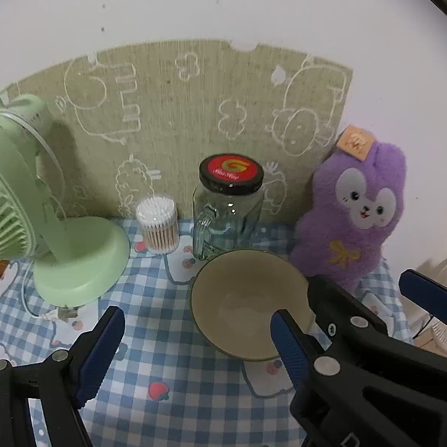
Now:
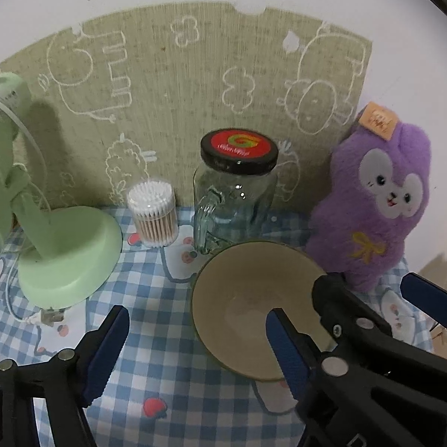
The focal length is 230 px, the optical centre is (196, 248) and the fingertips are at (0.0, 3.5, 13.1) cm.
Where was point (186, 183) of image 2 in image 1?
[186, 199]
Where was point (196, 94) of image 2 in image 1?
[196, 122]
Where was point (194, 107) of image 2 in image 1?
[194, 134]
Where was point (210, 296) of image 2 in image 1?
[206, 294]
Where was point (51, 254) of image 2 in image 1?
[67, 258]
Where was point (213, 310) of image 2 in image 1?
[209, 307]
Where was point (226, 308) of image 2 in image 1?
[220, 305]
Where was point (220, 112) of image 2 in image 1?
[216, 138]
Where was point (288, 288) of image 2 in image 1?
[272, 289]
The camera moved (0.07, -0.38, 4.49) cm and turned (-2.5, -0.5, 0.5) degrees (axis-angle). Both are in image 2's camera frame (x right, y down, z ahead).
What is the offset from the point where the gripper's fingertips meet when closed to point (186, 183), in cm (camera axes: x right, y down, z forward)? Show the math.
Match in image 1: (186, 199)
Lens distortion: small
With the camera's turn undone = (186, 199) rotated by (2.5, 0.5, -0.5) degrees = (187, 189)
Shift in y = 189 - 183 = 6 px, too small to triangulate
Estimated depth ≈ 30.3 cm
Right of the camera ≈ -1.5 cm
Down from the camera ≈ -8.9 cm
From the fingertips = (right, down, depth) - fingertips = (-1.5, -8.9, 30.3) - (0.0, 3.5, 13.1) = (-1.5, -12.4, 17.2) cm
Would closing now pinch that exact spot? no
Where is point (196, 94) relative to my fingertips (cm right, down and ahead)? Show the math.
Match in image 1: (196, 122)
Lens distortion: too large to triangulate
Estimated depth ≈ 20.6 cm
Right of the camera ≈ 0.0 cm
Down from the camera ≈ -16.6 cm
From the fingertips = (right, down, depth) - fingertips = (0.0, -16.6, 20.6) - (0.0, 3.5, 13.1) = (0.0, -20.1, 7.5) cm
Would closing now pinch that exact spot? no
